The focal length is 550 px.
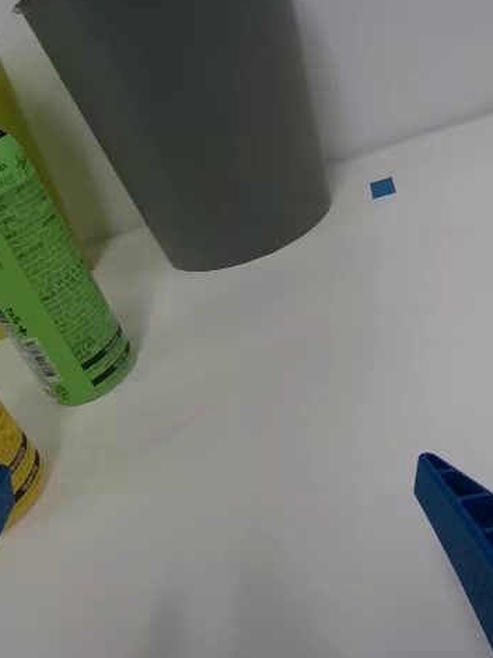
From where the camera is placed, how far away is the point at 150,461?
0.28 meters

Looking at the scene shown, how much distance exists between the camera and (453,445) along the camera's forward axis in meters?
0.23

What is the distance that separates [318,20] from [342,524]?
1.462 feet

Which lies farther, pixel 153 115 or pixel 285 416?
pixel 153 115

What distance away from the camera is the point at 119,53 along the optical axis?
1.147ft

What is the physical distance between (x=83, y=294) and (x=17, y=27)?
346 mm

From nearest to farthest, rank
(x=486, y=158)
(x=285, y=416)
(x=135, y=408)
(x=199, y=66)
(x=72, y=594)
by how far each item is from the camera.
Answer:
(x=72, y=594) < (x=285, y=416) < (x=135, y=408) < (x=199, y=66) < (x=486, y=158)

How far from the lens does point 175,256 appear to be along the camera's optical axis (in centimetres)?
46.6

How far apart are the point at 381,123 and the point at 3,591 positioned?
495 mm

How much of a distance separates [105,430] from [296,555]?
149 mm

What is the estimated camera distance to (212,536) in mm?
227

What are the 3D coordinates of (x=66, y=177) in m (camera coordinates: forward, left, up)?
(0.590, 0.198, 0.167)

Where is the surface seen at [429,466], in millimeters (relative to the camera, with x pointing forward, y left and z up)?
(142, -46, -35)

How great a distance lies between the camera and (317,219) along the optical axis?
1.477 feet

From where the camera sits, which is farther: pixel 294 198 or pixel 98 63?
pixel 294 198

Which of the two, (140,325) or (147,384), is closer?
(147,384)

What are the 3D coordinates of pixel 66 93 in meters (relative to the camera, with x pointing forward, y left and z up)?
(0.537, 0.182, 0.238)

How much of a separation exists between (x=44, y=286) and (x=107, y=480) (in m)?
0.11

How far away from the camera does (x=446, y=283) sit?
1.050ft

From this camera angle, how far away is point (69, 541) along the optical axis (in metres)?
0.25

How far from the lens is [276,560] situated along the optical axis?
208 mm

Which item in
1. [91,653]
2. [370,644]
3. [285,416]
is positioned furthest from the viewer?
[285,416]

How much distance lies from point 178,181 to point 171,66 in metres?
0.08
